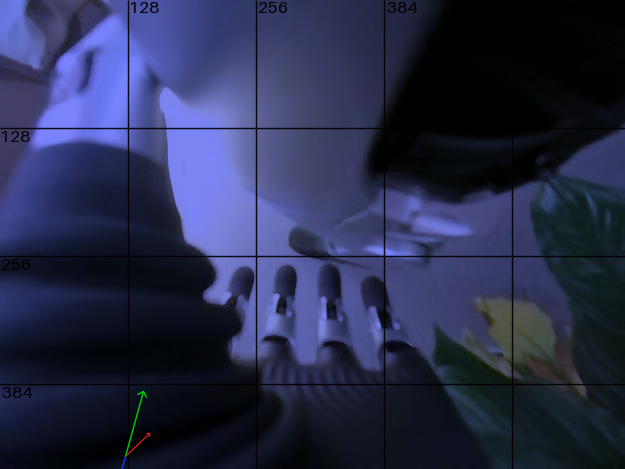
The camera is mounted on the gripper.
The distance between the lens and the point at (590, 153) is 54.3 cm.
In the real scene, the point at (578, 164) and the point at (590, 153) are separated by 2.9 cm, point to point.
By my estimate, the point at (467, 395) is 18.1 cm from the camera.
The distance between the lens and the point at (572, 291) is 22.1 cm.
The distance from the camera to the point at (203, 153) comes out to 62.8 cm.
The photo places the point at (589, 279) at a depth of 21.4 cm.
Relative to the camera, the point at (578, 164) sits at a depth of 54.1 cm.
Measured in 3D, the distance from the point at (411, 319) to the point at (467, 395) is 37.7 cm.
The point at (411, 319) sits 53.5 cm from the camera.
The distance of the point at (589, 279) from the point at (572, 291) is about 1.3 cm.
